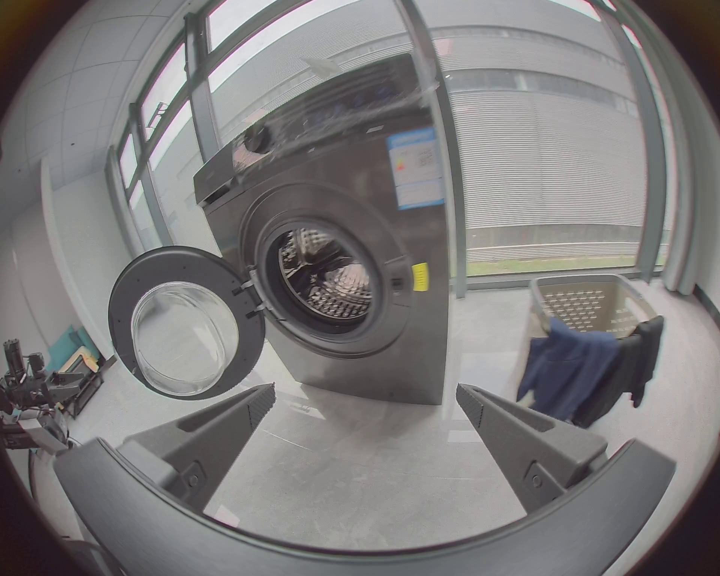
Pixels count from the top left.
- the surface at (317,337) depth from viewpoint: 53.0 cm
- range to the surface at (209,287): 41.2 cm
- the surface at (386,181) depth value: 26.9 cm
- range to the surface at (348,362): 54.2 cm
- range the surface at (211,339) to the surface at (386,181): 54.7 cm
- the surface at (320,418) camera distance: 60.5 cm
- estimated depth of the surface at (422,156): 23.5 cm
